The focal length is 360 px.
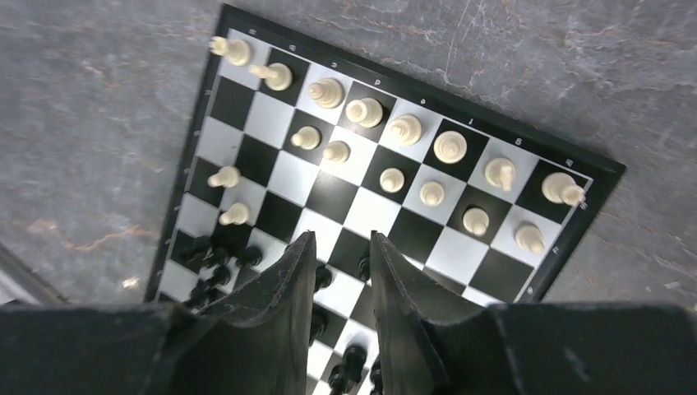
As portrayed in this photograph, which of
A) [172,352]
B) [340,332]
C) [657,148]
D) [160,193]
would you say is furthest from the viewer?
[160,193]

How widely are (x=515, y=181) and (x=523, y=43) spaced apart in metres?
0.086

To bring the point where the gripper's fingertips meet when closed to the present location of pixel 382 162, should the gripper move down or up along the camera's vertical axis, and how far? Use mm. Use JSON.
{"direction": "up", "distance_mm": 42}

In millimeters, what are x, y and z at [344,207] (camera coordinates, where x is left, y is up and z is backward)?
(2, -7, -251)

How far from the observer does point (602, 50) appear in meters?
0.210

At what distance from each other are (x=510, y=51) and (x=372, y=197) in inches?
5.04

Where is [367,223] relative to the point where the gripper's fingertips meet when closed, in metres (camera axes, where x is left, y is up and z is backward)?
(-0.017, 0.000, -0.100)

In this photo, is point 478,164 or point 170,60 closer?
point 478,164

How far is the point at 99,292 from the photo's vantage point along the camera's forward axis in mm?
350

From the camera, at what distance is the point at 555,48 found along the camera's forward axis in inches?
8.50

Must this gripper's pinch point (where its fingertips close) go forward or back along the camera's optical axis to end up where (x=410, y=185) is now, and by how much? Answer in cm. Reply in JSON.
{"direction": "forward", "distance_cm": 8.8}

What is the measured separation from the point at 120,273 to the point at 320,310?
20.9 cm

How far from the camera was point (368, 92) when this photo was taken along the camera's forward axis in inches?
9.14

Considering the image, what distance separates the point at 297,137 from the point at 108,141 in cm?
19.9

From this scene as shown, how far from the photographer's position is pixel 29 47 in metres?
0.313

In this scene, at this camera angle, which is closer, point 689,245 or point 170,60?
point 689,245

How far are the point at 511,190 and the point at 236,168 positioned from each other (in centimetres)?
19.3

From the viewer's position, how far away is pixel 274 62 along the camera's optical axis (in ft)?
0.800

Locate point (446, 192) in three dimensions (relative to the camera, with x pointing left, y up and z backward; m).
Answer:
(-0.065, 0.003, -0.233)

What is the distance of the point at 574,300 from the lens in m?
0.247

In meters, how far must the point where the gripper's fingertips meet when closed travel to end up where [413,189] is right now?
0.103

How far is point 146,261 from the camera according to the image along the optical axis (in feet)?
1.073

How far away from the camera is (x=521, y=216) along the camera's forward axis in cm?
22.4

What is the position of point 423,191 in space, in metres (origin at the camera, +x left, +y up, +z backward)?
(-0.050, 0.005, -0.233)

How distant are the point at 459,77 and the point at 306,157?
0.115 metres

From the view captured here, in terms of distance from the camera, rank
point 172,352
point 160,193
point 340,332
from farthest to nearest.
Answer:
point 160,193, point 340,332, point 172,352

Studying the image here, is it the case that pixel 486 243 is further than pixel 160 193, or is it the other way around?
pixel 160 193
